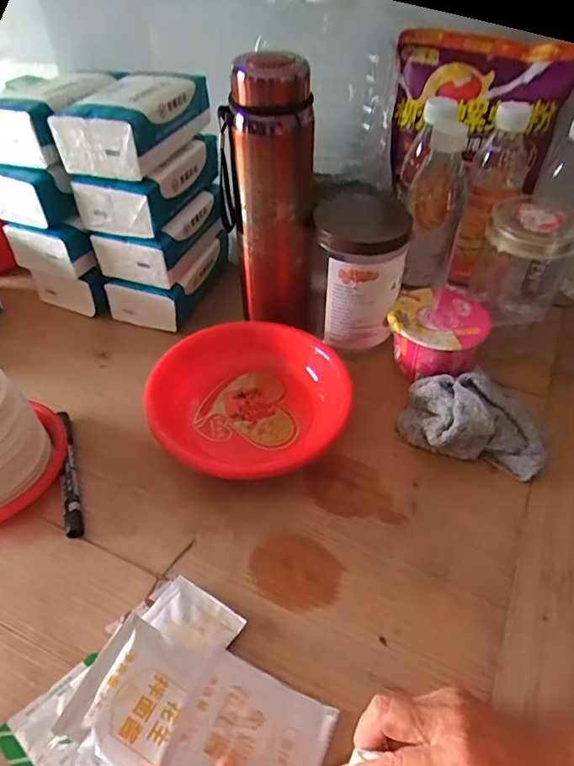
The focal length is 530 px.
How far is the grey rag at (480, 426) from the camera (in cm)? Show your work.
Opposite edges: (404, 407), (546, 453)
Real size across the view ≈ 14.1 cm
Size in pixels = √((546 − 404)² + (453 − 407)²) = 149 px
Distance from the camera = focal length × real size / size in pixels = 530 × 14.1 / 149 = 50.2 cm
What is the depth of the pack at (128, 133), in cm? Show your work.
Opposite edges: (61, 161), (206, 82)
Real size across the view ≈ 16.9 cm
Size in pixels = √((206 − 61)² + (161 − 82)²) = 165 px
Distance from the camera = focal length × real size / size in pixels = 530 × 16.9 / 165 = 54.3 cm
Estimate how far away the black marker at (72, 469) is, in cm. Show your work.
Opposite edges: (65, 412), (75, 539)
Real size across the view ≈ 11.5 cm
Size in pixels = √((75 − 65)² + (539 − 412)²) = 127 px
Distance from the camera = focal length × real size / size in pixels = 530 × 11.5 / 127 = 48.0 cm
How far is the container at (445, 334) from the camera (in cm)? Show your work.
Opposite edges: (386, 321), (492, 321)
Real size across the view ≈ 11.2 cm
Size in pixels = 492 − 386 = 106 px
Distance from the camera = focal length × real size / size in pixels = 530 × 11.2 / 106 = 56.0 cm
